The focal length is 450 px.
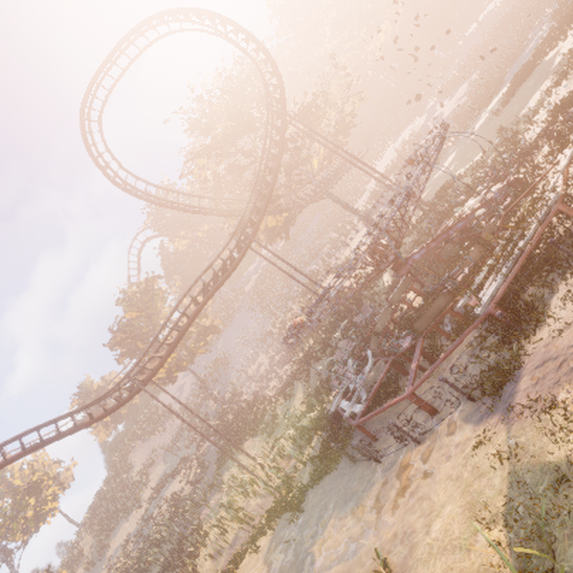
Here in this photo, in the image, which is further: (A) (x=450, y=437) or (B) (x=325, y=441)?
(B) (x=325, y=441)

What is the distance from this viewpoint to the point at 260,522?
20146 mm

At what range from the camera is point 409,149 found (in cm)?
5185

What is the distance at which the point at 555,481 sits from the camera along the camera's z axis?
738 centimetres

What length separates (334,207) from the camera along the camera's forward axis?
71739 mm

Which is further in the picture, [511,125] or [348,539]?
[511,125]

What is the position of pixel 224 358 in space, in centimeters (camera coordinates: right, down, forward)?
(-829, 913, 5836)

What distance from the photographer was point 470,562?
7.87 meters

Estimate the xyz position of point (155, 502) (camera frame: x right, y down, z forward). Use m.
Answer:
(-13.26, 21.37, 44.79)

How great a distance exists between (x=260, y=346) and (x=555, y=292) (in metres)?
39.3

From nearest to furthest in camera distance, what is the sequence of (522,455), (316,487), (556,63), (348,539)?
(522,455) < (348,539) < (316,487) < (556,63)

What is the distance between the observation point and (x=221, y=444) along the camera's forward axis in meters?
39.5

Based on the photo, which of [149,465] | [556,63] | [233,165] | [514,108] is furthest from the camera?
[149,465]

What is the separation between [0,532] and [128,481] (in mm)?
16920

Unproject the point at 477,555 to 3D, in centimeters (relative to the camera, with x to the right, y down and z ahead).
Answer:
(298, 428, 782)

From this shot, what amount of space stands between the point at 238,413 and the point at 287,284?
66.9ft

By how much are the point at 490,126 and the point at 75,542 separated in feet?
214

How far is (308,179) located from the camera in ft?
133

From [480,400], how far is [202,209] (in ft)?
85.3

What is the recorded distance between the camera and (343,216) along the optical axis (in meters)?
56.3

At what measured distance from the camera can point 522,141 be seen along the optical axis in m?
21.2

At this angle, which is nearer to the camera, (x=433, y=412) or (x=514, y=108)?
(x=433, y=412)

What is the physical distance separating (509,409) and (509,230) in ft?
20.2
